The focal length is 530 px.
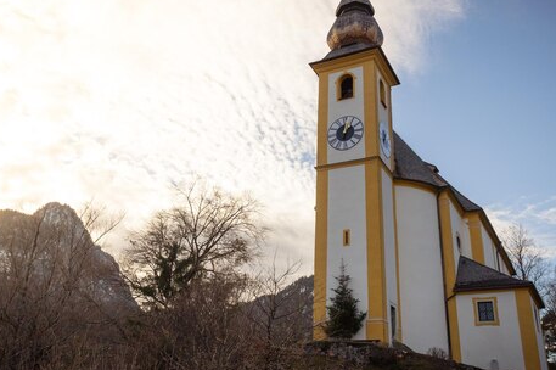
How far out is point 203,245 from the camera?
93.9 ft

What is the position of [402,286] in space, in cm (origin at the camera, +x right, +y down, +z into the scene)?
(553, 451, 2399)

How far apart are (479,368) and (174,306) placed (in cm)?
1148

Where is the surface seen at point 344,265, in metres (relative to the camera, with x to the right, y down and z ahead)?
(2.87, 3.46, 23.03)

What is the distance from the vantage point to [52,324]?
14.4 metres

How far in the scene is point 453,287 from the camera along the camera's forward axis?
23.8 metres

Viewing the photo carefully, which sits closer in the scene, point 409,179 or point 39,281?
point 39,281

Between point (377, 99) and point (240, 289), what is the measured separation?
13.7m

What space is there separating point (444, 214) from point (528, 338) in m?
6.43

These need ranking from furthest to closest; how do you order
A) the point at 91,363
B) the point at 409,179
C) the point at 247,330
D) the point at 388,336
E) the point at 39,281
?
the point at 409,179, the point at 388,336, the point at 39,281, the point at 247,330, the point at 91,363

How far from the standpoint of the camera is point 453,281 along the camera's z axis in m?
24.0

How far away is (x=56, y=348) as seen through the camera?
11.1 m

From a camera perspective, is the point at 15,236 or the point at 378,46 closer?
the point at 15,236

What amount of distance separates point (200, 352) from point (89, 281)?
1451 cm

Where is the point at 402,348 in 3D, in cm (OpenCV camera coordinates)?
(495, 652, 2162)

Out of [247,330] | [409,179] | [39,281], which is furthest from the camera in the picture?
[409,179]

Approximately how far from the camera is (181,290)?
21.5m

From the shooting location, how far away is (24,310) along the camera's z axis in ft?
48.3

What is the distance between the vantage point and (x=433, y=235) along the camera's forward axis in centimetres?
2479

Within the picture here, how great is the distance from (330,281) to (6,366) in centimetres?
1307

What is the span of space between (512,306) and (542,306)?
7.09m

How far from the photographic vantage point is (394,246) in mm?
24286
